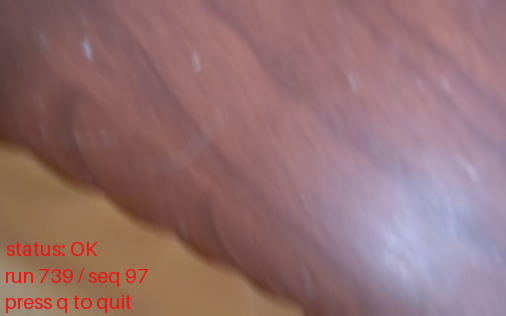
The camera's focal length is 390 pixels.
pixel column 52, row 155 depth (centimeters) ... 9.0
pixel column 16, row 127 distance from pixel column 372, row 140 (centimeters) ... 8.0
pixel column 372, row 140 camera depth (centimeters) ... 9.3
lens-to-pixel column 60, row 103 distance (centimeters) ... 8.9
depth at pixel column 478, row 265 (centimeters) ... 9.6
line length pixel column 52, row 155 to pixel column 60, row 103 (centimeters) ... 1.1
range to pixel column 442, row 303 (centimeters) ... 9.6
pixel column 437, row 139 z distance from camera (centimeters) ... 9.3
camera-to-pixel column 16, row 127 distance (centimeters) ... 8.9
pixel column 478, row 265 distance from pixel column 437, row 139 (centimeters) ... 3.2
